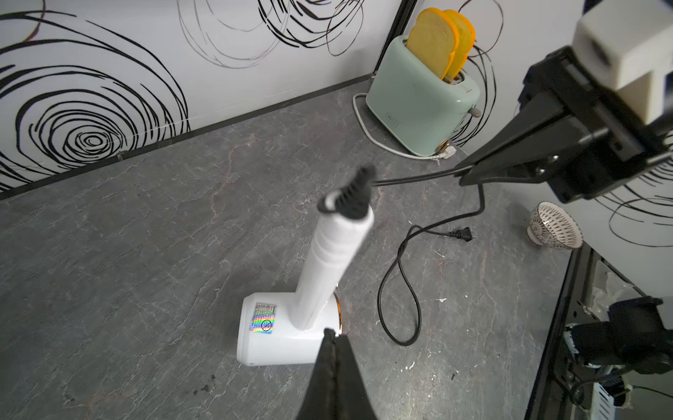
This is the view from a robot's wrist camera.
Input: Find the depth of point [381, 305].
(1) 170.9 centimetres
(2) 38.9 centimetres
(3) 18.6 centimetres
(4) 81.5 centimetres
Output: 2
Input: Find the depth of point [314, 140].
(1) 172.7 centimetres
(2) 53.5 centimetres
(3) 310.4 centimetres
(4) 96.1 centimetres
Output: 2
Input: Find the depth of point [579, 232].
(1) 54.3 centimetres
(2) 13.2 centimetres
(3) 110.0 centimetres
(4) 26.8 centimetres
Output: 1
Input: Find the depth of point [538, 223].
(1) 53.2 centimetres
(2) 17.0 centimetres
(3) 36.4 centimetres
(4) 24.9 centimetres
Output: 1
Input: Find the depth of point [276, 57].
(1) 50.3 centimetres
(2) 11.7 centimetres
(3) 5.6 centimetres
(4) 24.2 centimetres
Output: 1
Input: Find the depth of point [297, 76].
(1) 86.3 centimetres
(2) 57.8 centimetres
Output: 2
